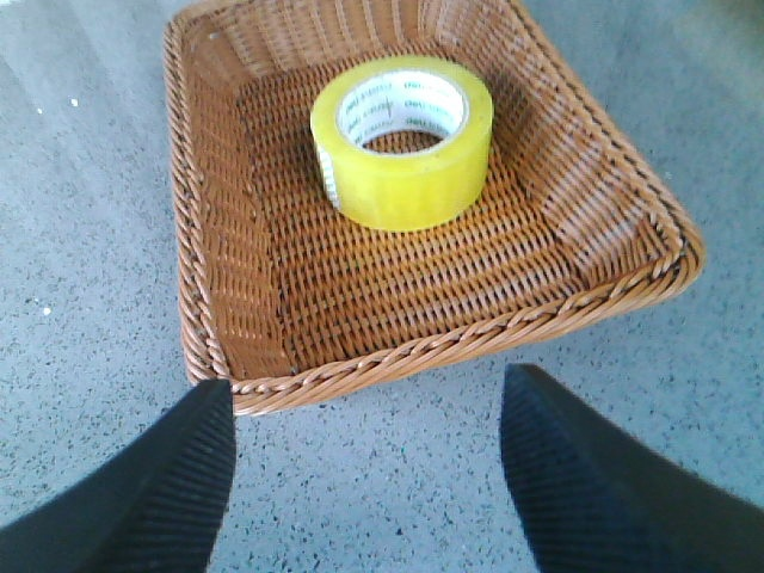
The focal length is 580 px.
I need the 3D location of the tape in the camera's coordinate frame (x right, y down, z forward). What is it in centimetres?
(0.5, -3.9, 33.2)
